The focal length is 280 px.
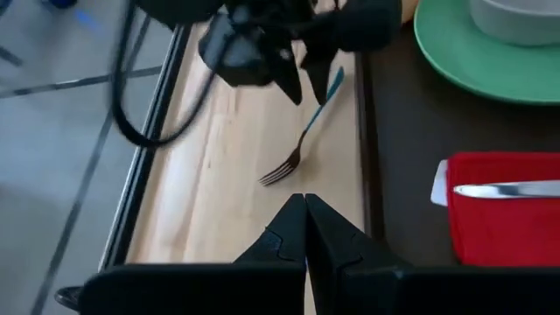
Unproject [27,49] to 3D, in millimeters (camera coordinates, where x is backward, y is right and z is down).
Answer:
(-2688, -2437, -1057)

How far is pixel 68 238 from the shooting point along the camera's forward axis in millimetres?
1610

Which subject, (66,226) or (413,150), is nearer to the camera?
(413,150)

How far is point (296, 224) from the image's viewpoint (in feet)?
0.26

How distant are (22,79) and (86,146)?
1334mm

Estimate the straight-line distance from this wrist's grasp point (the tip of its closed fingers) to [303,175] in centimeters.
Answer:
26.2

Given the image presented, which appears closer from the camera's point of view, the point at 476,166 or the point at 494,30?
the point at 476,166

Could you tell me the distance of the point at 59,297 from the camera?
0.36 m

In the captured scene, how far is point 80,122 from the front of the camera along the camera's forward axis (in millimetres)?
2003

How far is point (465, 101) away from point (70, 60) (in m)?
2.98

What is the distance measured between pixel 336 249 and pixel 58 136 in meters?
2.56

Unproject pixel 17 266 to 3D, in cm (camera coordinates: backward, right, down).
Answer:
(-164.4, -154.5, 62.5)

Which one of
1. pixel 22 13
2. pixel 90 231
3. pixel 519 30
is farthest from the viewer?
pixel 22 13

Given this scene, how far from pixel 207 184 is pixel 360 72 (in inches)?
10.61

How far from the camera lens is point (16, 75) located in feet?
8.38

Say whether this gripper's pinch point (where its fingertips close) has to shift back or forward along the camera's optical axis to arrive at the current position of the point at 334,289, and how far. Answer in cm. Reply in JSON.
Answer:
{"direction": "back", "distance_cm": 4.3}

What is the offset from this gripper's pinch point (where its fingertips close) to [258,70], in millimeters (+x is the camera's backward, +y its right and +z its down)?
(-102, -28, -86)

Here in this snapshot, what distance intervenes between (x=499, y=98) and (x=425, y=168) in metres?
0.10

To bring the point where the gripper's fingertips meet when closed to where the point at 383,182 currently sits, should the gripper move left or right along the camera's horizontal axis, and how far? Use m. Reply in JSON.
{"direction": "right", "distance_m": 0.109}

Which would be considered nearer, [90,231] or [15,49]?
[90,231]

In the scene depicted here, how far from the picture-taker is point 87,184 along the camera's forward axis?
1737 millimetres

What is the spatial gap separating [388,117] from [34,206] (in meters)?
2.28

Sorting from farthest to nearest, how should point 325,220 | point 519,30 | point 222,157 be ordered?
point 222,157, point 519,30, point 325,220

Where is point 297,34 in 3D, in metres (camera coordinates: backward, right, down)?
(-0.231, 0.012, -0.102)

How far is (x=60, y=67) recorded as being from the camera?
7.834 ft

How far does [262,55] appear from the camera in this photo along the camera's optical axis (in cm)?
20.2

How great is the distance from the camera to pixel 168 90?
509mm
